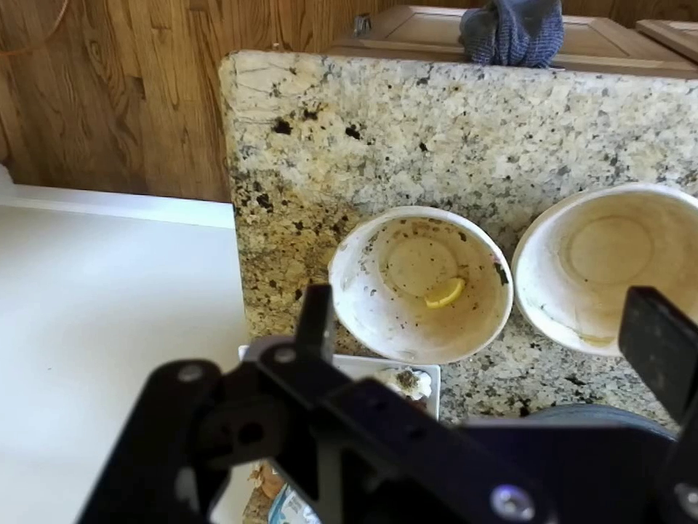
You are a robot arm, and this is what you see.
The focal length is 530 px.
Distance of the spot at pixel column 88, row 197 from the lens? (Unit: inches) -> 70.9
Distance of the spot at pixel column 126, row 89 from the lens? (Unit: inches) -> 63.6
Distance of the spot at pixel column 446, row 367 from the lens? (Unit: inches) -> 27.8
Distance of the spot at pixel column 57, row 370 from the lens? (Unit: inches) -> 43.6
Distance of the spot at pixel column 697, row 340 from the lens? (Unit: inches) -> 4.8
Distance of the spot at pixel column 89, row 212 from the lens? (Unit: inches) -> 69.0
